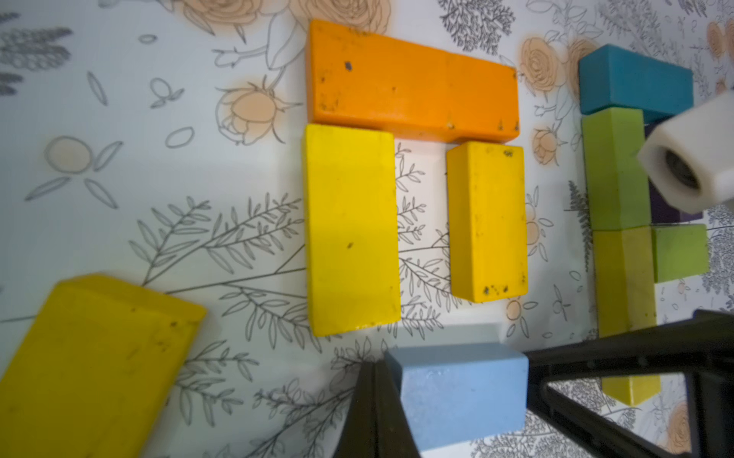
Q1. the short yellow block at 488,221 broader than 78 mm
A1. Nope.

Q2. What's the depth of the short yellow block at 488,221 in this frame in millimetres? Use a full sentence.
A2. From the lens, the short yellow block at 488,221 is about 102 mm away.

